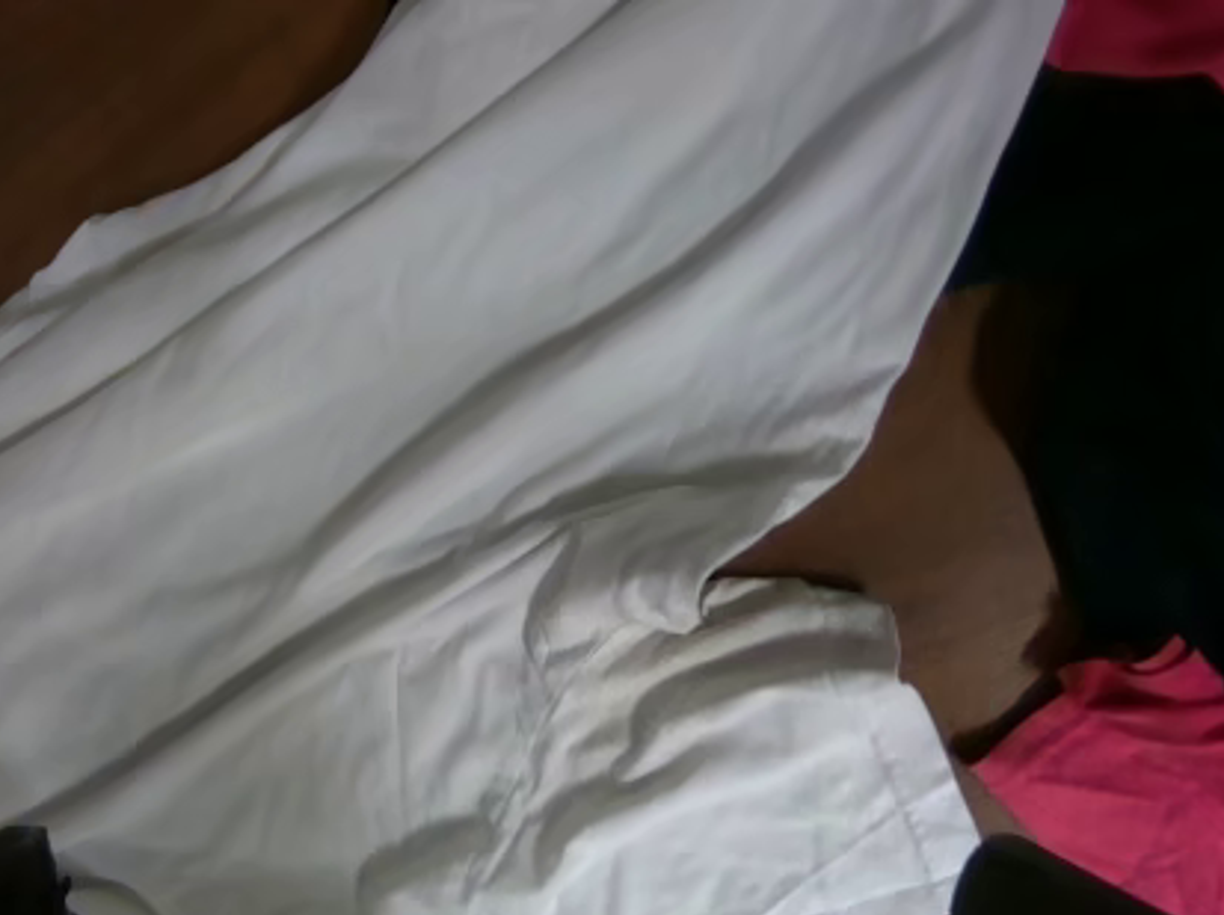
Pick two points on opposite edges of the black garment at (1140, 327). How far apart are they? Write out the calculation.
Actual span ≈ 18.2 cm
Edge pixels: (1091, 648), (1178, 80)
Span in the image = sqrt((1178 - 1091)^2 + (648 - 80)^2) = 575 px
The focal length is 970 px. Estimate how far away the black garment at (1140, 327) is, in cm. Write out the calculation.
Distance = focal length * actual span / span in the image = 970 * 18.2 / 575 = 30.7 cm
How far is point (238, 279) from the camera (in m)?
0.399
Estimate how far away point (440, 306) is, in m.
0.368
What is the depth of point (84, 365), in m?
0.421
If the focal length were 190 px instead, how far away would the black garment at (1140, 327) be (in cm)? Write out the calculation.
Distance = focal length * actual span / span in the image = 190 * 18.2 / 575 = 6.0 cm
